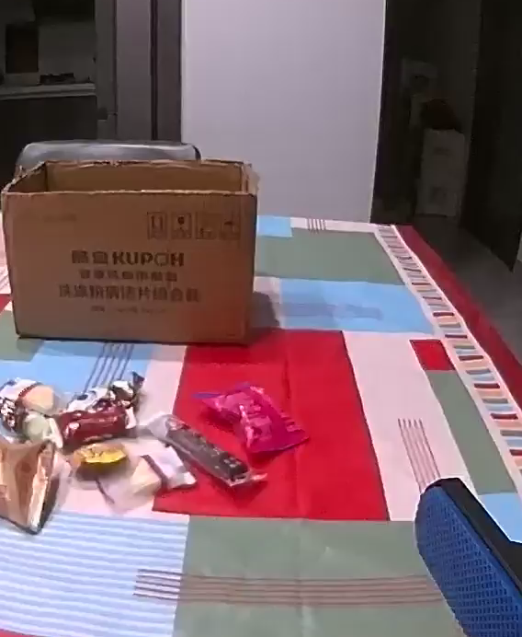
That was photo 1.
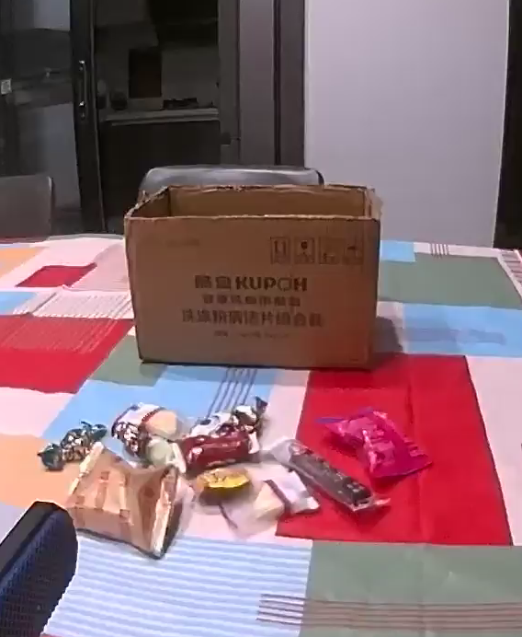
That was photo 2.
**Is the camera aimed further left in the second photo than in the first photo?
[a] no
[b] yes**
[b] yes

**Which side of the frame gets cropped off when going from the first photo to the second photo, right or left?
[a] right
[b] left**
[a] right

